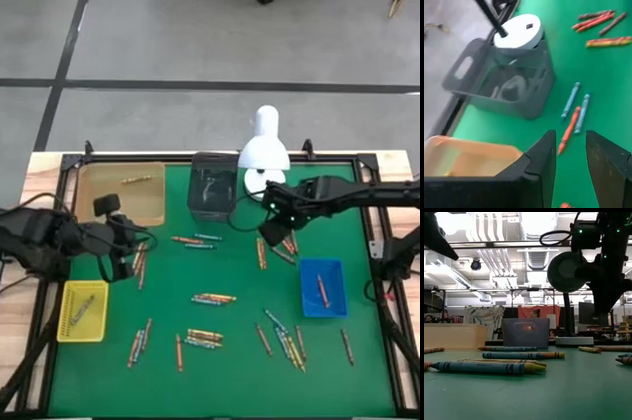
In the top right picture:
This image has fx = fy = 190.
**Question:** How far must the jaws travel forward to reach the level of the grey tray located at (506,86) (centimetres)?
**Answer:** 31.8

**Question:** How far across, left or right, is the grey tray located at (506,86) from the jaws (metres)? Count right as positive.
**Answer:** -0.120

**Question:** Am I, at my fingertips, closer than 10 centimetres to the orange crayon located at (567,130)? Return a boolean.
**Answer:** false

